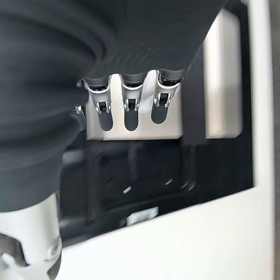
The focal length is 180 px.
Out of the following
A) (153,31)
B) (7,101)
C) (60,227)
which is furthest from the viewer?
(60,227)

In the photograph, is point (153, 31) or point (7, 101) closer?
point (7, 101)

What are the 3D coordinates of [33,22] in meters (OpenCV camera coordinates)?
(-0.024, -0.026, 0.040)

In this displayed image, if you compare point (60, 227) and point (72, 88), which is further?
point (60, 227)

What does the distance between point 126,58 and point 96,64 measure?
0.043 feet

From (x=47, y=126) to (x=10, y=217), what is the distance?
0.132 feet

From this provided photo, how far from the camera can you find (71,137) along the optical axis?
0.065 meters

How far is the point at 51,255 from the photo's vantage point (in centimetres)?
8.4

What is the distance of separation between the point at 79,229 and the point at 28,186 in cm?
18.8

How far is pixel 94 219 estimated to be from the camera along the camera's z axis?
0.750ft

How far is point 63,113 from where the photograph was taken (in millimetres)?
59

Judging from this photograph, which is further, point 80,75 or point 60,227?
point 60,227

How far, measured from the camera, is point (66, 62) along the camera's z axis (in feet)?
0.168

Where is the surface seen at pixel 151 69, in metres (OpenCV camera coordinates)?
(0.005, -0.032, 0.086)

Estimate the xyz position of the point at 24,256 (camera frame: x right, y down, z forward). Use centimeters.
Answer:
(-5.3, 5.3, 7.7)

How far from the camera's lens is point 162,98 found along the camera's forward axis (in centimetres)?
14.7

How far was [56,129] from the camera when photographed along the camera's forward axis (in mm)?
58

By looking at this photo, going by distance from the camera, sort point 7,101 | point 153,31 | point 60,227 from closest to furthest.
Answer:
point 7,101 → point 153,31 → point 60,227

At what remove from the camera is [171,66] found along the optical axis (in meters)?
0.088

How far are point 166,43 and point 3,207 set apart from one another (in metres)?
0.085

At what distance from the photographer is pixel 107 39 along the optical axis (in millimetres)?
62
